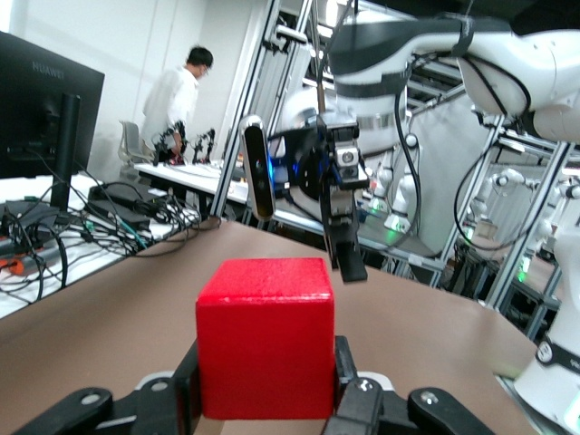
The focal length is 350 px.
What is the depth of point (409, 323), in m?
1.008
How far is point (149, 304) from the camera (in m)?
0.702
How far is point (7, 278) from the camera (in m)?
0.645
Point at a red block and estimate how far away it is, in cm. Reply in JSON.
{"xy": [265, 310], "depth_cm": 11.2}
